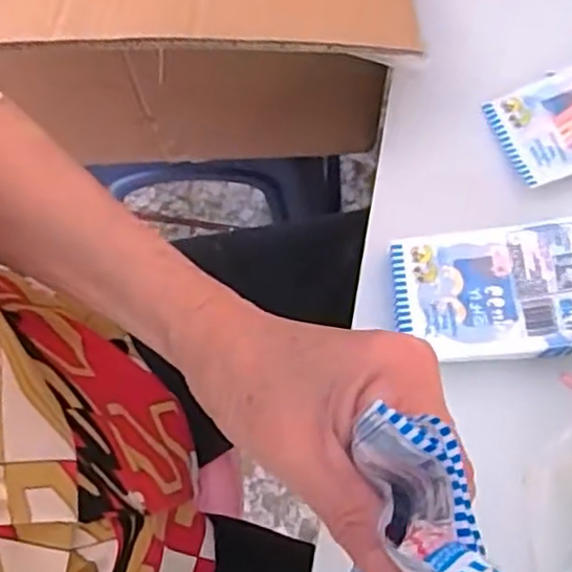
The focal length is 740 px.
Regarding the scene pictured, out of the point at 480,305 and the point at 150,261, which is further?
the point at 480,305

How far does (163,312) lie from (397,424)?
10.9 centimetres

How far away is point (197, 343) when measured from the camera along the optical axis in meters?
0.267

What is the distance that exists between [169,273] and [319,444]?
0.306 feet

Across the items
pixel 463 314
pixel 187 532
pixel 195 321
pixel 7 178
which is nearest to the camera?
pixel 195 321

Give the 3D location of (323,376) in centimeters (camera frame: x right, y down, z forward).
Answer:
(1.2, 3.1, 24.5)

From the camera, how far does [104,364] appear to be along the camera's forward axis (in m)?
0.444

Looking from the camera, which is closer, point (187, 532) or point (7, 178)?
point (7, 178)

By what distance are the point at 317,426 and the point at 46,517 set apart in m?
0.116

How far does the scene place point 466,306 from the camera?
386mm

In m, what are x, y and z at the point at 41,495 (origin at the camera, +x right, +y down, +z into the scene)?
(-0.094, 0.081, 0.279)

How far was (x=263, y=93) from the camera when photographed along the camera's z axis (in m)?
0.633

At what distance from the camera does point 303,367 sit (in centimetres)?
24.7

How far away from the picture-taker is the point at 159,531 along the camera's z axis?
1.361ft

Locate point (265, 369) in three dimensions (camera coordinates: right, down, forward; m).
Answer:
(-0.007, 0.029, 0.252)

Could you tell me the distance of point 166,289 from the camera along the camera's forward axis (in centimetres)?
28.4

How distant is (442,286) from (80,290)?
18.7 cm

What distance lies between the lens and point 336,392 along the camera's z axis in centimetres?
24.3

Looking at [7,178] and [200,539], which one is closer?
[7,178]

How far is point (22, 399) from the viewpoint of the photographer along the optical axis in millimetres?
285

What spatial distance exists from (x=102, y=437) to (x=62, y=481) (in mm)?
101

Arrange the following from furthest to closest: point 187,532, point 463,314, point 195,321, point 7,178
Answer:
point 187,532 → point 463,314 → point 7,178 → point 195,321

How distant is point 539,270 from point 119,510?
0.812 feet
